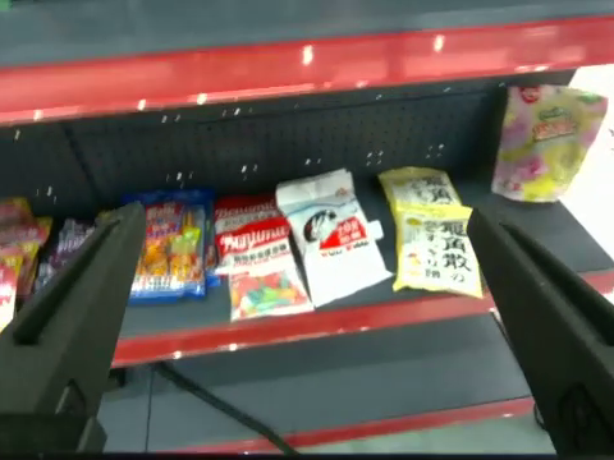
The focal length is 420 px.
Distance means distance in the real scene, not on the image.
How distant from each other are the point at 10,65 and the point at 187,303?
405 millimetres

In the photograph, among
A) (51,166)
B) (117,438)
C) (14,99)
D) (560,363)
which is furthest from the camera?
(117,438)

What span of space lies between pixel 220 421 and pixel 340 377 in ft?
0.950

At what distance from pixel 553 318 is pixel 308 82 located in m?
0.298

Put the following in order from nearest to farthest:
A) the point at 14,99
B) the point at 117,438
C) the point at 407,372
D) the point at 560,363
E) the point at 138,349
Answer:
1. the point at 560,363
2. the point at 14,99
3. the point at 138,349
4. the point at 117,438
5. the point at 407,372

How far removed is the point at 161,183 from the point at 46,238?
22.3cm

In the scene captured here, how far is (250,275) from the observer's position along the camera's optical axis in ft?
2.122

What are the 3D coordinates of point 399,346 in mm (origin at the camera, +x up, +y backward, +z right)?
(-289, -1034, 226)

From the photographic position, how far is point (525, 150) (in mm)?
768

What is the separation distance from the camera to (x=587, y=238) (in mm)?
755

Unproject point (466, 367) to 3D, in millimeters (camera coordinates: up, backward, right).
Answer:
(-327, -1006, 375)

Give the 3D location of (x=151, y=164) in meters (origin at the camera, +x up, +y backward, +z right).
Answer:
(0.117, -0.729, -0.278)

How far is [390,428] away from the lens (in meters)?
0.941

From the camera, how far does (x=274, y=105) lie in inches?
27.29

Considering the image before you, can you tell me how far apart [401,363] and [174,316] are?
23.91 inches

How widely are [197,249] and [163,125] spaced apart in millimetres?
215

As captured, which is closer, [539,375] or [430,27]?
[539,375]

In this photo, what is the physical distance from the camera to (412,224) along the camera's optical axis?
73.1 cm

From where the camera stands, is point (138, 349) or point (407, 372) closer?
point (138, 349)

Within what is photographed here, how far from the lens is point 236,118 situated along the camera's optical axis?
2.296 feet

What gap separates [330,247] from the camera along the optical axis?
2.211 ft

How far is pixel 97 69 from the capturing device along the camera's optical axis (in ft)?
1.043

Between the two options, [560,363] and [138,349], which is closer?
[560,363]
